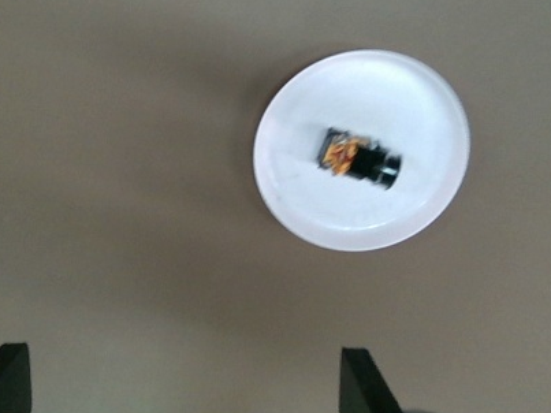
1. distance from camera to the spot at (67, 289)? Give it in metres. Roughly is fine. Format: JSON
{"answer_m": 0.54}
2. distance from camera to the plate at (427, 97)? Give it in metres. Roughly is fine. Format: JSON
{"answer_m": 0.46}
3. distance from camera to the spot at (270, 361)? Give it in metres. Roughly is fine. Format: JSON
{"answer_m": 0.57}
